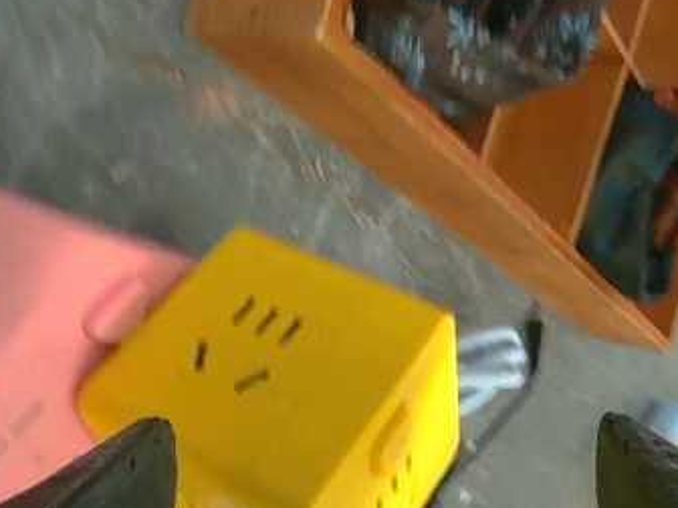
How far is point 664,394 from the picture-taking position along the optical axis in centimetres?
64.6

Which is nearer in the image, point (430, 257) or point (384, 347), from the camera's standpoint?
point (384, 347)

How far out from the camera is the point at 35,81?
0.211 metres

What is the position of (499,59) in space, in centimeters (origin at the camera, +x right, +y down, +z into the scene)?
(4.7, -5.6, 25.5)

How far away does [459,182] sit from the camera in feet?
0.956

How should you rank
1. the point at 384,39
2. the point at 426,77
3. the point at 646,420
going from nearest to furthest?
the point at 384,39 < the point at 426,77 < the point at 646,420

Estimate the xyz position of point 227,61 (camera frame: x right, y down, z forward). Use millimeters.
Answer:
(-31, -54, 253)

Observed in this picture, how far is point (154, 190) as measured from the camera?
0.793 feet

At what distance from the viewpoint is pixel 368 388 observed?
0.572ft

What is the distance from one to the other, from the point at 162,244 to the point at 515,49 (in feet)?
0.409

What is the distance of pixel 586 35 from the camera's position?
274 millimetres

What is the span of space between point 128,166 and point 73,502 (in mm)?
141

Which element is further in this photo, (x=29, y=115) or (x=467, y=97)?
(x=467, y=97)

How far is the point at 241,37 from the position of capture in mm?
231

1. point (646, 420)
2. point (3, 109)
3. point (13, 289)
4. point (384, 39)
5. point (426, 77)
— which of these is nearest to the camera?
point (13, 289)

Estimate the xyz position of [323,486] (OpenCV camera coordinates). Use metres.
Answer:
(-0.003, 0.043, 0.160)

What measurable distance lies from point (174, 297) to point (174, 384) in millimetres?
23

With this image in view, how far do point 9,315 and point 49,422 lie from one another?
0.026 meters

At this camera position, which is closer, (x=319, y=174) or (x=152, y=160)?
(x=152, y=160)

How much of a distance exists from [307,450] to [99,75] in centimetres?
11.3

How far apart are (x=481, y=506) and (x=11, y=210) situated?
320 millimetres

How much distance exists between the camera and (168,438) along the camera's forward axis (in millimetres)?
147

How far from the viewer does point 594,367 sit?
523 mm
